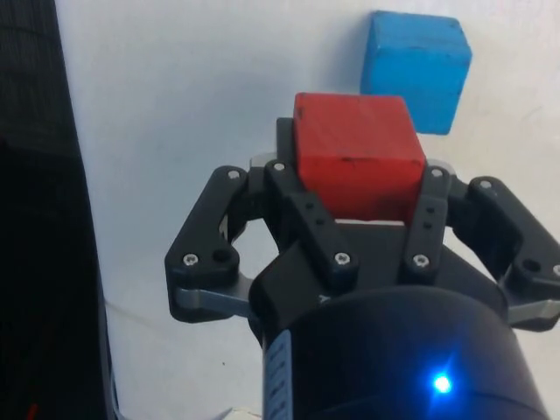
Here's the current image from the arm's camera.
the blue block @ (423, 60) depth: 10.9 in
